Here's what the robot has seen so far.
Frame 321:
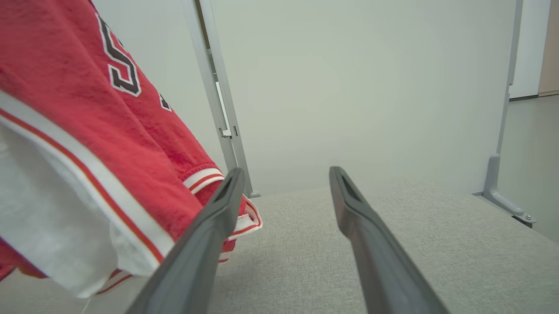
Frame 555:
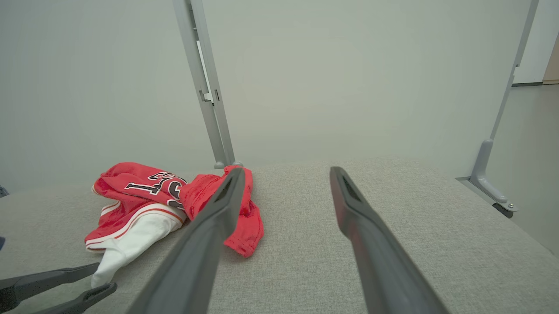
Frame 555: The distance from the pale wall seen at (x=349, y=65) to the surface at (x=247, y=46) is 319mm.
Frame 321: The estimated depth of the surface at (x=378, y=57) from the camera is 700mm.
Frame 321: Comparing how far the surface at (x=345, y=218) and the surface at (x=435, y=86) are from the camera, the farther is the surface at (x=435, y=86).
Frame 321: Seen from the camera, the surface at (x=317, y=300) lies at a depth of 250mm.
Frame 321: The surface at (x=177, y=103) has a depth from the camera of 741mm.
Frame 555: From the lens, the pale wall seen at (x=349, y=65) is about 672mm away.
